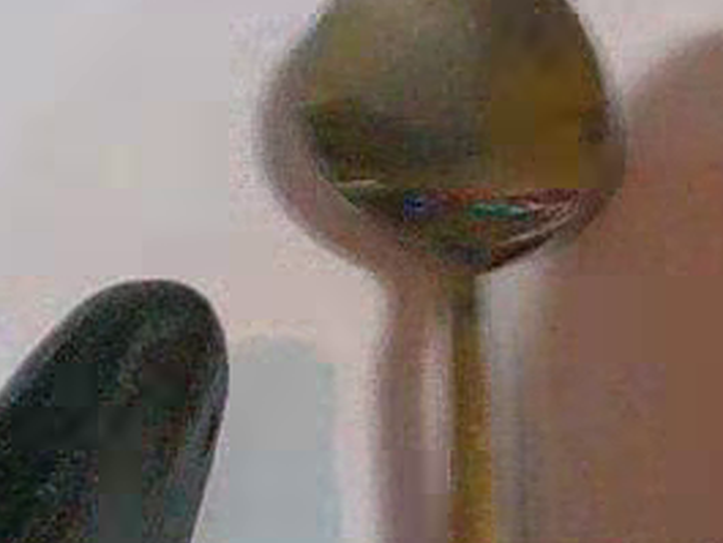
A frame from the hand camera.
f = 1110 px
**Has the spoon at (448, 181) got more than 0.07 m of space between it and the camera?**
yes

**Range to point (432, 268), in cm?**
12.6 cm

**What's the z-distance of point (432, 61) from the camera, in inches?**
5.2 in

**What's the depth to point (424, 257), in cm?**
12.6 cm

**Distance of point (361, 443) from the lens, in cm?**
11.1 cm

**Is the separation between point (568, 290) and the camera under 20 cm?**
yes

